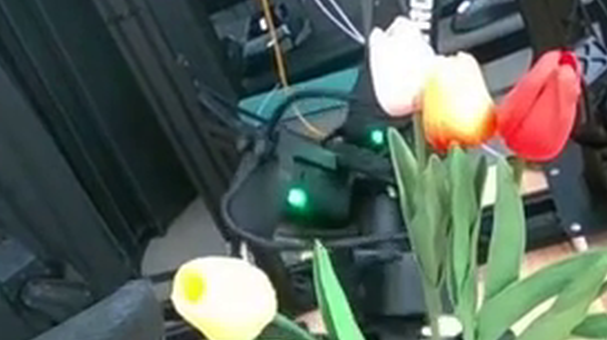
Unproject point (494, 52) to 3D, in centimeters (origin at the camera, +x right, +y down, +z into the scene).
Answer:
(28.2, -17.3, 105.2)

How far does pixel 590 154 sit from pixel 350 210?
305mm

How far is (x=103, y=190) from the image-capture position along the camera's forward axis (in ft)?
9.235

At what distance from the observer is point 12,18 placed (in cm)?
255.1

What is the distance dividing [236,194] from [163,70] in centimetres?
21.5

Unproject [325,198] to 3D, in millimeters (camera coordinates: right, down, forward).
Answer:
(16, 20, 487)

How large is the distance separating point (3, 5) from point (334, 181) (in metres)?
2.365

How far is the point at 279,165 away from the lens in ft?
1.587

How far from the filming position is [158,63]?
0.653 m

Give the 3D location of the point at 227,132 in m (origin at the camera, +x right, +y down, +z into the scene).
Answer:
(-0.070, -0.035, 0.682)

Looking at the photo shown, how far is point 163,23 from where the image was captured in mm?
657

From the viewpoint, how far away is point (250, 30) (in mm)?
3589

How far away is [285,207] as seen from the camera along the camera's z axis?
0.471 m

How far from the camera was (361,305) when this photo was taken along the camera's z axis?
47.0 cm

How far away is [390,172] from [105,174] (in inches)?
97.39

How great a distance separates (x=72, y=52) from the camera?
2.734 meters
